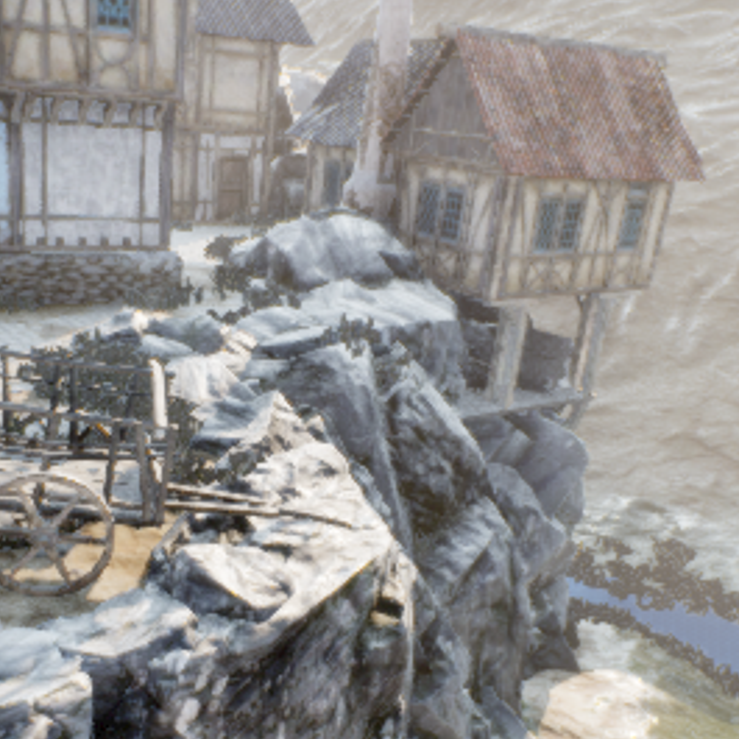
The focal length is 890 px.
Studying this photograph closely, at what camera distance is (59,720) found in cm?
597

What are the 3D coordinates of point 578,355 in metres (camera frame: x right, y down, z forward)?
(5.83, -0.28, 26.35)

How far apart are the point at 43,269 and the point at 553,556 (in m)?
13.1

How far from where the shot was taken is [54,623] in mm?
6929

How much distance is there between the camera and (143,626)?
6.95 metres

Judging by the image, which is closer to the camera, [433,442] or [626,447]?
[433,442]

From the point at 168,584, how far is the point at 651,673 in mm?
19143

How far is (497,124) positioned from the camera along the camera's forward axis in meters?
21.6

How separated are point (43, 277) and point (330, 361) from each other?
6.43 meters

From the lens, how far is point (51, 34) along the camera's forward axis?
628 inches

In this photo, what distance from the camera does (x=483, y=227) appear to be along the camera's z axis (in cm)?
2236

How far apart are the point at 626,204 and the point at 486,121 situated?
519 centimetres

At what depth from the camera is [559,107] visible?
2317 centimetres

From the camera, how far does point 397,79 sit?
24.1 metres

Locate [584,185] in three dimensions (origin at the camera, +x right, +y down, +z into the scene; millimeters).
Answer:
(5181, -4444, 23282)

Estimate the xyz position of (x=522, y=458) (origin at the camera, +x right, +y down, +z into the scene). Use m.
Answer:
(4.14, 2.57, 25.18)

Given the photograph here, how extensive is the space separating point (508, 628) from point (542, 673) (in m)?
5.15

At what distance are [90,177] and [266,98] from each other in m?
14.2

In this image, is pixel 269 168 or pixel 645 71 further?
pixel 269 168

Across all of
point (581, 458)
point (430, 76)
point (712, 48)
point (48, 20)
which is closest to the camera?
point (48, 20)

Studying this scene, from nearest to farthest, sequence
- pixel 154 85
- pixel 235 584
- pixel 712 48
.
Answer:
pixel 235 584 → pixel 154 85 → pixel 712 48

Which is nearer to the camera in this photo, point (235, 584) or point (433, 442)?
point (235, 584)

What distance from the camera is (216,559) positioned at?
7738mm
